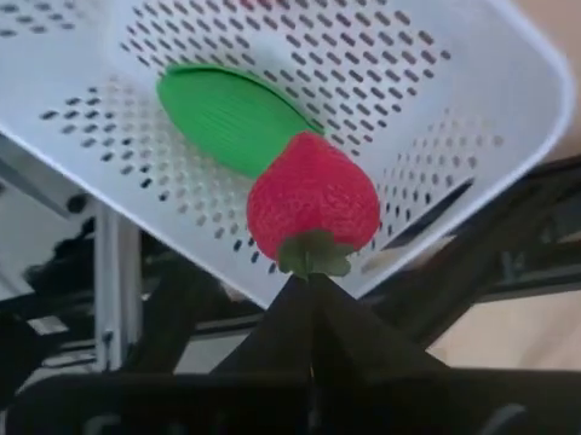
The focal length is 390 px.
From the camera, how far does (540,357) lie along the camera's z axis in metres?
0.28

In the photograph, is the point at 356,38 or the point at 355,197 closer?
the point at 355,197

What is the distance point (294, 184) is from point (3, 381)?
397mm

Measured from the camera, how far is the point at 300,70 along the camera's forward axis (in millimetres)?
204

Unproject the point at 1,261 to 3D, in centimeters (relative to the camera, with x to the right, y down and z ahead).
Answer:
(-123.3, 18.8, 159.9)

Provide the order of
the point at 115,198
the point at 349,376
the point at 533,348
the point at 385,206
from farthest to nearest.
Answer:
the point at 533,348 → the point at 385,206 → the point at 115,198 → the point at 349,376

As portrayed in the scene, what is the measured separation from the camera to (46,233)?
4.754ft

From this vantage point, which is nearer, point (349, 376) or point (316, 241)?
point (349, 376)

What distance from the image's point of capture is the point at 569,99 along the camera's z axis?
0.377ft

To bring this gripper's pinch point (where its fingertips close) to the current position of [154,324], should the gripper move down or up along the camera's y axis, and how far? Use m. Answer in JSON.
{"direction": "down", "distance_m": 0.046}

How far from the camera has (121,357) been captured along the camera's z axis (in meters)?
0.22

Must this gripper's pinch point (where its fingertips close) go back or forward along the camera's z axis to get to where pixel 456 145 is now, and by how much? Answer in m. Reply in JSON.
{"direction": "forward", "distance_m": 0.060}

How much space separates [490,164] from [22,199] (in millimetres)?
1602

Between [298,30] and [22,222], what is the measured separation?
1619mm

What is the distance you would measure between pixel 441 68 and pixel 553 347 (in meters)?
0.21

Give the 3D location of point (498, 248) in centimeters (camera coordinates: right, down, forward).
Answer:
(10.1, 1.5, 19.5)

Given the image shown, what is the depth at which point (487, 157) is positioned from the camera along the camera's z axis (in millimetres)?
148

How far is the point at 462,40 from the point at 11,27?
197mm

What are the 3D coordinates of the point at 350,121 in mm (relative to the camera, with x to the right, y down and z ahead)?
(32, -52, 215)

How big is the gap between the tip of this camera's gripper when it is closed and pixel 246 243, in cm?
10.2

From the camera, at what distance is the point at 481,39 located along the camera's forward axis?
176 millimetres

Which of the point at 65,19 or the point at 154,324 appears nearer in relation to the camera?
the point at 65,19

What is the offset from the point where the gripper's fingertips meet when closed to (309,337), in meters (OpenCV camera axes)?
(-0.002, 0.002, -0.039)

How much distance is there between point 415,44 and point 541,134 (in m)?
0.08

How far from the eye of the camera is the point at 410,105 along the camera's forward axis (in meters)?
0.20

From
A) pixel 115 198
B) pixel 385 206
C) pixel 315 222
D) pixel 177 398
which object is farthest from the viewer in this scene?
pixel 385 206

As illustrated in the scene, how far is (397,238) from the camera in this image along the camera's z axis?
17.9 cm
